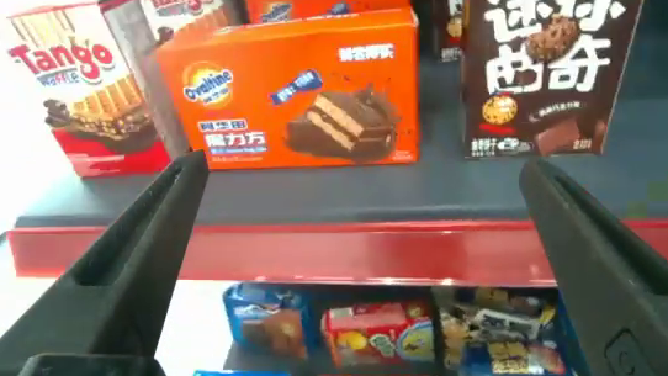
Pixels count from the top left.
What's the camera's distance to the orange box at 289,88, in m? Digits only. 0.270
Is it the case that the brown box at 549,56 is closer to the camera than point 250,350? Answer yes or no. Yes
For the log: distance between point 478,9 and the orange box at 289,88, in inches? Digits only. 4.9
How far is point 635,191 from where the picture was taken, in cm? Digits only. 24.5
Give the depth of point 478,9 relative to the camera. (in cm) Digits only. 23.2
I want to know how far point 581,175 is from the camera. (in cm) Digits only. 26.4
